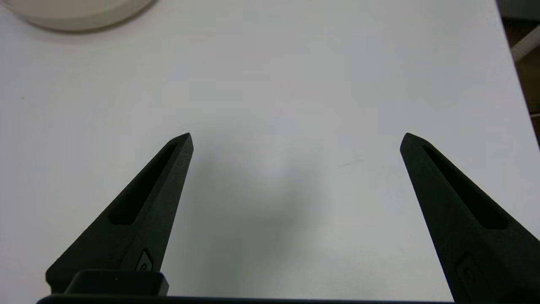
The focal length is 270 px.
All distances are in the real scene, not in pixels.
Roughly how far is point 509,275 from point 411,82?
0.301 metres

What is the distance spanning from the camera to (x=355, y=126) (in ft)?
0.962

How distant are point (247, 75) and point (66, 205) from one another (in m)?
0.219

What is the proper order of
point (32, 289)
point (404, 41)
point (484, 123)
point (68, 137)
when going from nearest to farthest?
point (32, 289) < point (68, 137) < point (484, 123) < point (404, 41)

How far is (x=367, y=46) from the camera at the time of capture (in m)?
0.342

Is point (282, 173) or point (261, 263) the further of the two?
point (282, 173)

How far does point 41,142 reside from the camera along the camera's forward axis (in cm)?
26.5

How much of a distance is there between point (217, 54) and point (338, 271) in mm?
266

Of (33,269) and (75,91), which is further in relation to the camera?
(75,91)

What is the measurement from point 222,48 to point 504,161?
1.101ft

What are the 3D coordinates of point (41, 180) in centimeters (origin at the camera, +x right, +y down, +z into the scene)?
(-21.1, 2.5, 25.0)

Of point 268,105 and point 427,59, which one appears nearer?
point 268,105

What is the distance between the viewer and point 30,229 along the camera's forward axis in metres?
0.231

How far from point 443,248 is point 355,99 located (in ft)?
0.778

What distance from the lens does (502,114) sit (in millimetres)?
312

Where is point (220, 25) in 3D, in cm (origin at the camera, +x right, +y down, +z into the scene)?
(-6.3, -16.1, 34.2)

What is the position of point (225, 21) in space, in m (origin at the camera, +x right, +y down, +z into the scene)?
(-0.057, -0.168, 0.345)

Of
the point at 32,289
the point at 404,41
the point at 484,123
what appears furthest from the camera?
the point at 404,41

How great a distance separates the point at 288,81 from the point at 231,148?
0.105 meters

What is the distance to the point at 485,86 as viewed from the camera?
327 millimetres

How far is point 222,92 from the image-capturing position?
0.301 m

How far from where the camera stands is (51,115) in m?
0.278

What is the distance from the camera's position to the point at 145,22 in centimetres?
33.7
